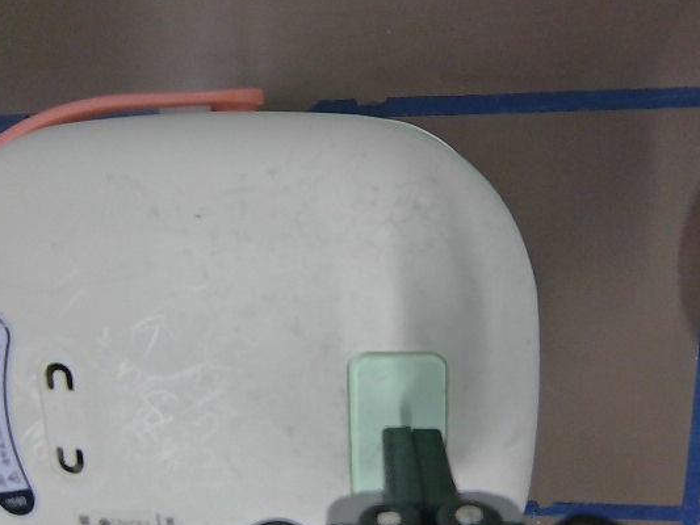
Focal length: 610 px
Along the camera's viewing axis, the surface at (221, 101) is 0.189 meters out.
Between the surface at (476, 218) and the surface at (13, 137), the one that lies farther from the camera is the surface at (13, 137).
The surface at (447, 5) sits 0.303 meters from the camera.
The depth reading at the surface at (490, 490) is 0.169 meters.
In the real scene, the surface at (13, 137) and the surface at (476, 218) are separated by 0.146 meters, point to point.
